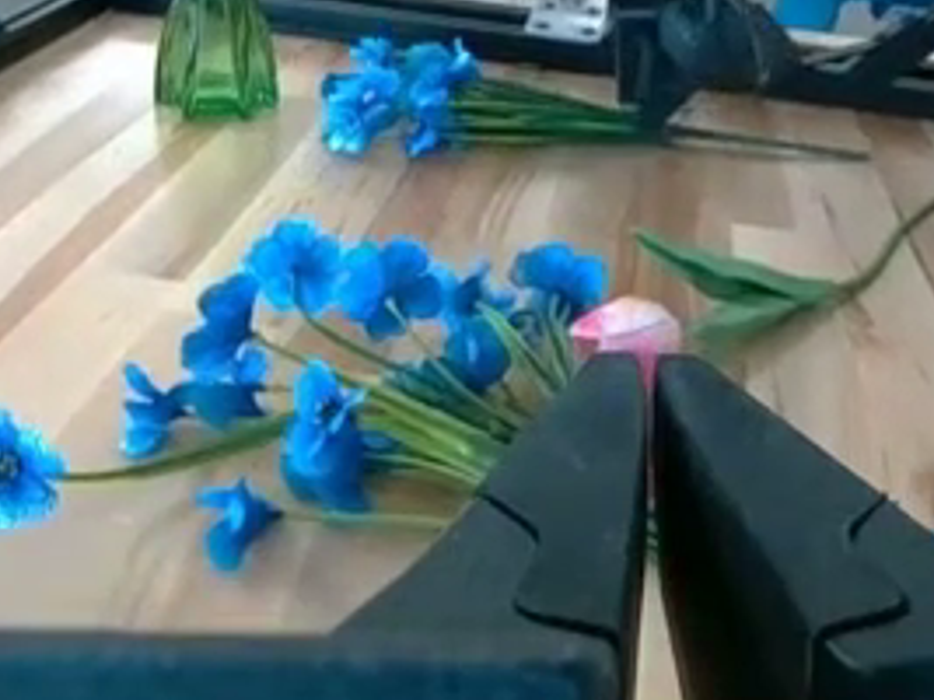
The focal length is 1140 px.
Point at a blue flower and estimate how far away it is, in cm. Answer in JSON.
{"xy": [5, 456], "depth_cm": 29.3}
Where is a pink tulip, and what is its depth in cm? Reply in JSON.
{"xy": [627, 327], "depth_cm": 39.2}
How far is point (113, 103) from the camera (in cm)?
61.9
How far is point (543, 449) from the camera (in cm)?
8.3
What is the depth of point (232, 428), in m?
0.364
